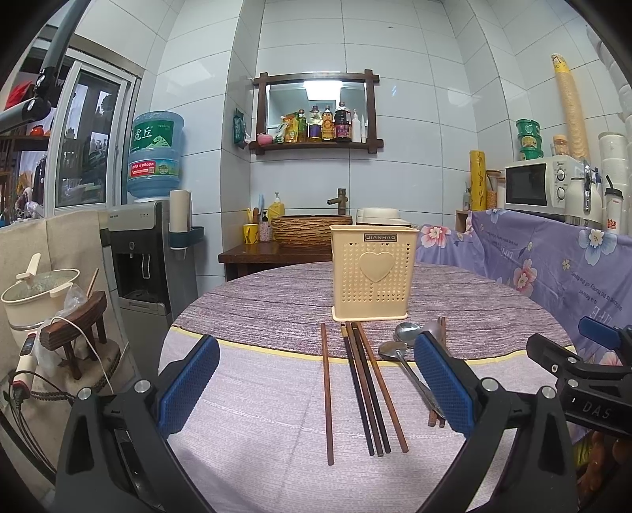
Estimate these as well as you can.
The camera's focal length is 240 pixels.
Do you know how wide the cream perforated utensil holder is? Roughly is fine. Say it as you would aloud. thirteen centimetres
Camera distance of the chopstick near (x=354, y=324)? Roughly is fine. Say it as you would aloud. thirty-seven centimetres
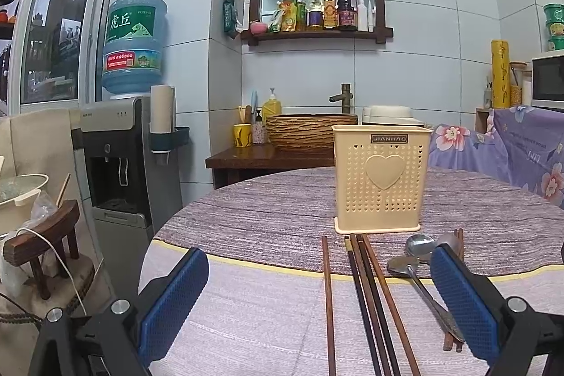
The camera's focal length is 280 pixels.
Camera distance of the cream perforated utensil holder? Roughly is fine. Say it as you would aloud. thirty-seven centimetres
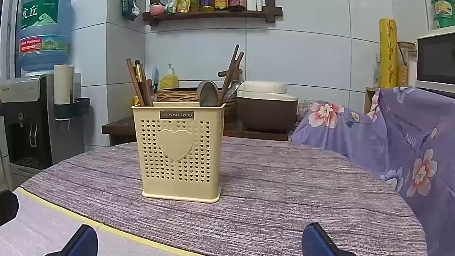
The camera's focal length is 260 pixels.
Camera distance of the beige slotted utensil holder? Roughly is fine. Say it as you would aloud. thirty-eight centimetres
